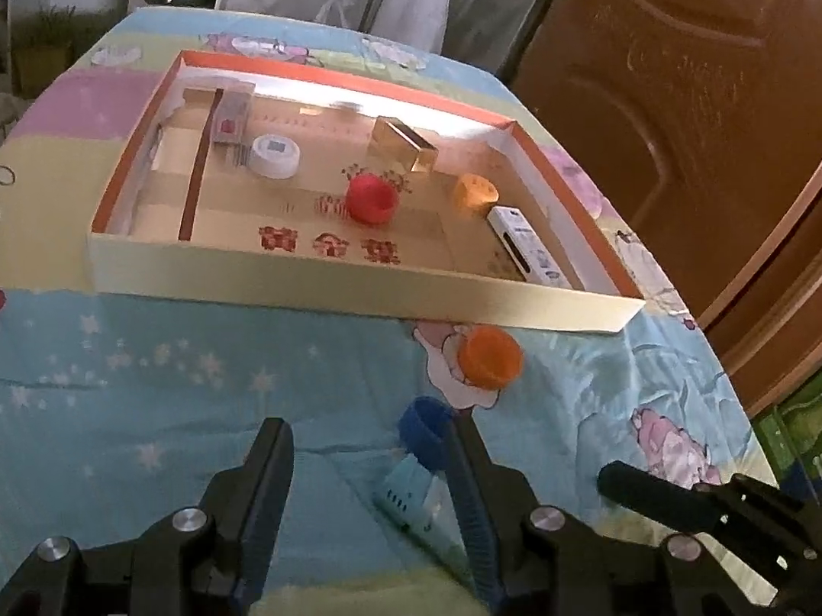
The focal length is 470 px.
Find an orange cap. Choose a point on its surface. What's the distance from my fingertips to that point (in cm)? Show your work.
Where the fingertips would meet: at (370, 430), depth ≈ 13.1 cm
Orange cap: at (489, 355), depth ≈ 21.3 cm
Ahead = object depth - fingertip depth = 21.3 - 13.1 = 8.2 cm
Right of the fingertips ≈ 5.5 cm
Down from the fingertips ≈ -1.3 cm
Distance = √(ahead² + right² + down²) = √(8.2² + 5.5² + (-1.3)²) = 10.0 cm
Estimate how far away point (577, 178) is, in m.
0.448
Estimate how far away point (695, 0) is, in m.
0.527
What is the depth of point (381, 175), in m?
0.297
